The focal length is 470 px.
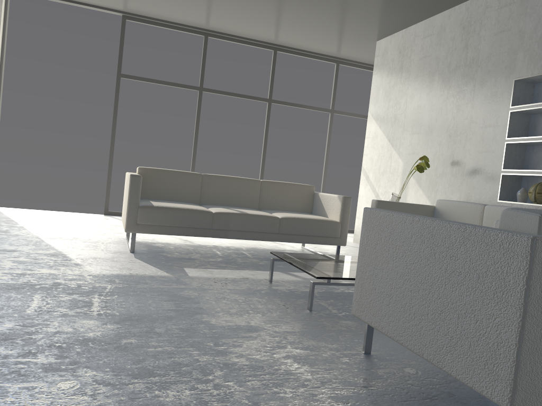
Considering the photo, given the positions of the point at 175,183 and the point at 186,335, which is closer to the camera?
the point at 186,335

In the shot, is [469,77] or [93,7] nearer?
[469,77]

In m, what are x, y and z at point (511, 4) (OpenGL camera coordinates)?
(1.97, 1.63, -3.84)

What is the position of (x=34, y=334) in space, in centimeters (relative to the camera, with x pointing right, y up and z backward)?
(-87, -48, -173)

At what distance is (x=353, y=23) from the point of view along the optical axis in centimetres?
524

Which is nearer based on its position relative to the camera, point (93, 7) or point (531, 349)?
point (531, 349)

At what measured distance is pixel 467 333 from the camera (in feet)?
4.26

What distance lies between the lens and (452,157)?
171 inches

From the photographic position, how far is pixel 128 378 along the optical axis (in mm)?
1455

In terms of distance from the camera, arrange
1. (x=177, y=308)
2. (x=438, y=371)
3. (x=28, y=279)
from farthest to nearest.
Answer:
(x=28, y=279) > (x=177, y=308) > (x=438, y=371)

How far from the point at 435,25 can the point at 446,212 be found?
2014 mm

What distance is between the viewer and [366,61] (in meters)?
6.71

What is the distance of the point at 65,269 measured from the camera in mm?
2793

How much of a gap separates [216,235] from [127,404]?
2468 mm

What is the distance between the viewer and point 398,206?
4.03m

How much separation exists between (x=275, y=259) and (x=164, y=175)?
5.20 ft

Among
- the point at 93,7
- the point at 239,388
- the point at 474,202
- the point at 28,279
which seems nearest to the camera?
the point at 239,388

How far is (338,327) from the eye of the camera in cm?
222

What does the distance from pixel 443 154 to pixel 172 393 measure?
3766 mm

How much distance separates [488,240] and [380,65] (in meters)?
4.78

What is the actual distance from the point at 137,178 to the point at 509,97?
300 cm

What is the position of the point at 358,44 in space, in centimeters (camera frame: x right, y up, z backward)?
(111, 202, -596)

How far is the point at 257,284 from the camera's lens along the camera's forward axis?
2.94 metres
